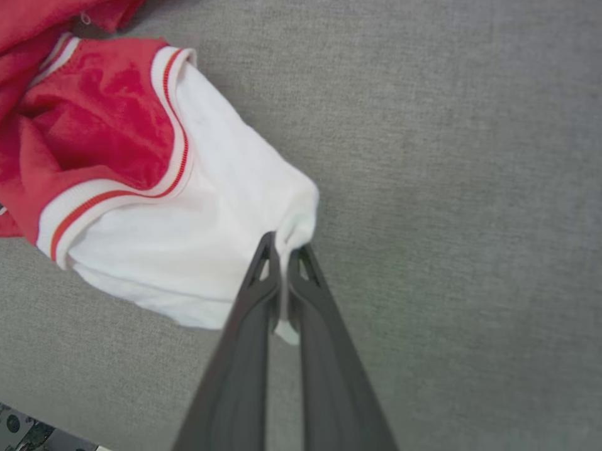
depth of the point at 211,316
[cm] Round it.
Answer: 12 cm from the camera.
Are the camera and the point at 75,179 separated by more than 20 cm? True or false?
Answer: False.
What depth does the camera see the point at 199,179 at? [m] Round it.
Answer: 0.13 m or so.
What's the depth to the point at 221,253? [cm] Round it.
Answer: About 12 cm from the camera.
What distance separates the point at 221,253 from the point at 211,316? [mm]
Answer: About 27 mm.
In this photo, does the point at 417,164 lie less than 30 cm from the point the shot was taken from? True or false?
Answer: True.
